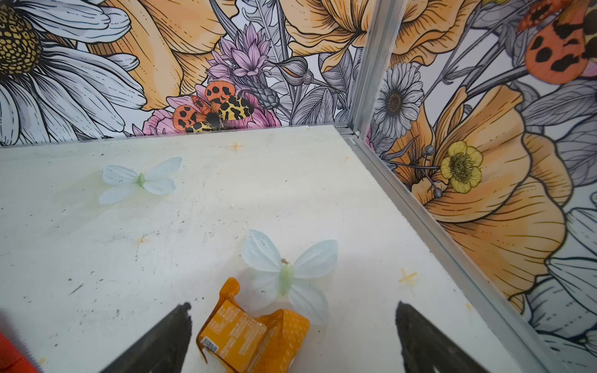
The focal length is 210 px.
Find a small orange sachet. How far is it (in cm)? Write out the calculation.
Position in the image: (253, 345)
Edge pixels: (210, 315), (293, 357)
Size in the image = sqrt((293 - 210)**2 + (357 - 315)**2) = 93 px
Real size ~ 7.0 cm
Depth = focal length * real size / size in the image = 210 * 7.0 / 93 = 15.8 cm
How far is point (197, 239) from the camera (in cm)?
23.0
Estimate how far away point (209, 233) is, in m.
0.237
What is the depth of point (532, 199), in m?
0.221
